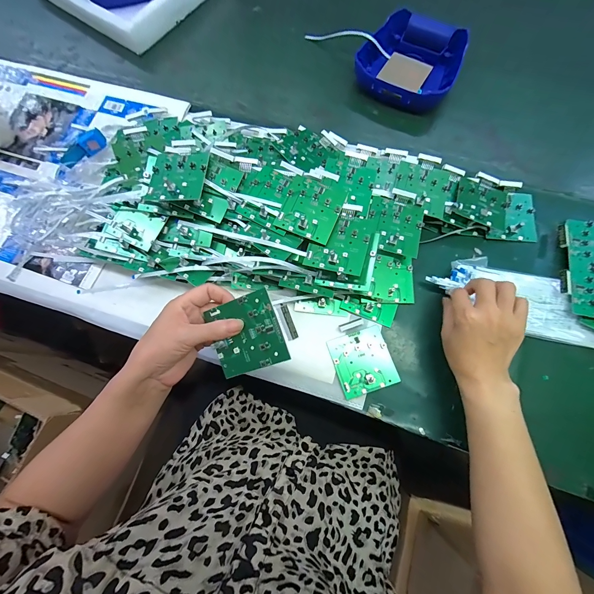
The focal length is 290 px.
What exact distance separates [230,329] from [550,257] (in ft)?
1.57

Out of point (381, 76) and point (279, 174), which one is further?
point (381, 76)

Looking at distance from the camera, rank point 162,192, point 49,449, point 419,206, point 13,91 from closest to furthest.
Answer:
point 49,449 → point 162,192 → point 419,206 → point 13,91

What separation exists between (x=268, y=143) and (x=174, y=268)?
0.25 meters

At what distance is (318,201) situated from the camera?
1.282 ft

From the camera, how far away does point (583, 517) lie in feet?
2.90

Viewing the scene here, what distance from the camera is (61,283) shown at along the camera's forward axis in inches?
17.96

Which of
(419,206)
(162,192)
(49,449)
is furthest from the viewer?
(419,206)

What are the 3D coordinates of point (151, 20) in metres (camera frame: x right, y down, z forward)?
(-0.284, -0.539, 0.573)

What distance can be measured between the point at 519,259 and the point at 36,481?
0.64m

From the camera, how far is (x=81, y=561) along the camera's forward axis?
0.649 ft

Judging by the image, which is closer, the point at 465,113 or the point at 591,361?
the point at 591,361

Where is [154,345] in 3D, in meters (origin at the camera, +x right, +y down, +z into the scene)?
(-0.137, 0.046, 0.282)

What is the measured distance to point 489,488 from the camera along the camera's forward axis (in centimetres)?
29.1

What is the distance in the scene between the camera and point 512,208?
45.2 cm

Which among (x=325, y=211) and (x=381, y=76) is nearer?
(x=325, y=211)

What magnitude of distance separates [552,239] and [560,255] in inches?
1.06

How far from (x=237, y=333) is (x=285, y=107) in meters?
0.46

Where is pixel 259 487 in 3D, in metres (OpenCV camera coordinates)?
(-0.042, 0.214, 0.330)

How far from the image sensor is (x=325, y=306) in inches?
16.47

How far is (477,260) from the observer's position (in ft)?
1.41

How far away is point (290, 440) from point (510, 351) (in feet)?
0.99

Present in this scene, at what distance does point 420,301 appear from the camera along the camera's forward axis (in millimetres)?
420
